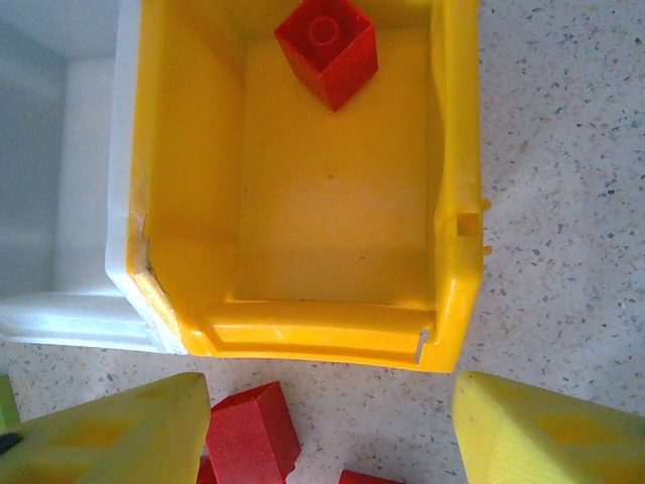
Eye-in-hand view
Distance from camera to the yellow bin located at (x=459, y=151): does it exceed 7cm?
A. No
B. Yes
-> B. Yes
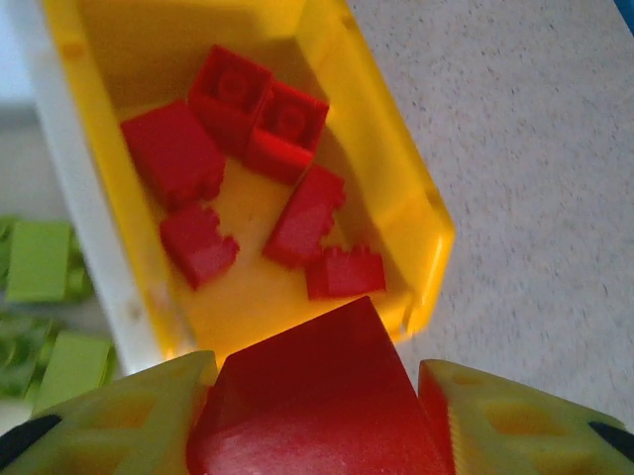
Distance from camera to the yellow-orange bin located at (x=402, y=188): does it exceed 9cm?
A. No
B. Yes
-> B. Yes
